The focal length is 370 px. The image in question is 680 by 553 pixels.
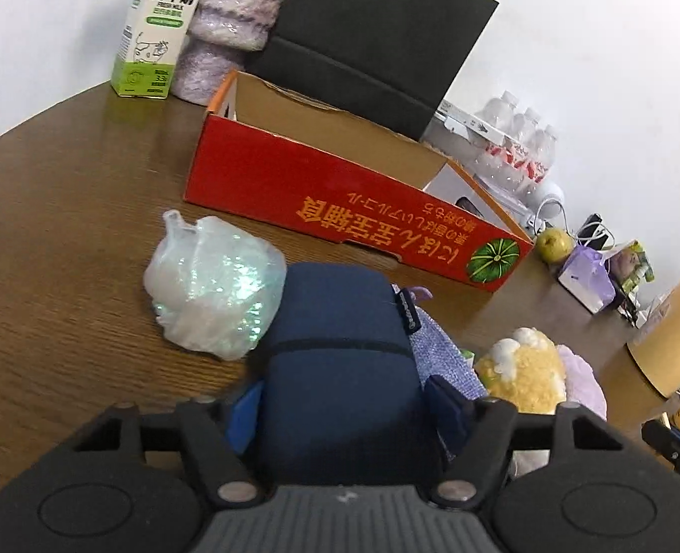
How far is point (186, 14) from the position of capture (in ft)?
1.189

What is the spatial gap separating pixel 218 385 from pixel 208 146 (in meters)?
0.162

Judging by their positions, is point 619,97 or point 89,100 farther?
point 619,97

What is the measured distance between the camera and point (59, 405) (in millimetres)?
114

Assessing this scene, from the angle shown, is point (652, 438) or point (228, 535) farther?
point (652, 438)

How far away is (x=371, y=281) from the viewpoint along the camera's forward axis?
20.0 cm

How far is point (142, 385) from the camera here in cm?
14.2

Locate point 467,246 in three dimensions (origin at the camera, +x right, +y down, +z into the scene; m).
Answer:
(0.119, -0.029, 0.336)

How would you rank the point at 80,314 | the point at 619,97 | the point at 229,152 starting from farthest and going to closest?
the point at 619,97 → the point at 229,152 → the point at 80,314

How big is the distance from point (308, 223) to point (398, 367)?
0.564 ft

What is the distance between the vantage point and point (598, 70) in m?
0.558

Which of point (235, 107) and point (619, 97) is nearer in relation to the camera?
point (235, 107)

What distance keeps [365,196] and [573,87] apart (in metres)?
0.641

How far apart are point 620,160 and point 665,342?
0.492 metres

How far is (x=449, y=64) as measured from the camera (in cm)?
45.9

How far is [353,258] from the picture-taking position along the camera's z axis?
12.07 inches

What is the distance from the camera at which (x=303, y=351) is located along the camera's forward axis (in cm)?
14.9

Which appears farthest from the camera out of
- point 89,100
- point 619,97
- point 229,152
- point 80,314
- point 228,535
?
point 619,97

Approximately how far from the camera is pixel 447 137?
1.798ft

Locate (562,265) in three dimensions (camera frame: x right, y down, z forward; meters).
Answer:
(0.417, -0.024, 0.612)

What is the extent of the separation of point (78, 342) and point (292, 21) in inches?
18.39

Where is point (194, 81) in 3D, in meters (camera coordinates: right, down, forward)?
(-0.203, -0.273, 0.442)

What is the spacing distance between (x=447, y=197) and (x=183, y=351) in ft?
1.414
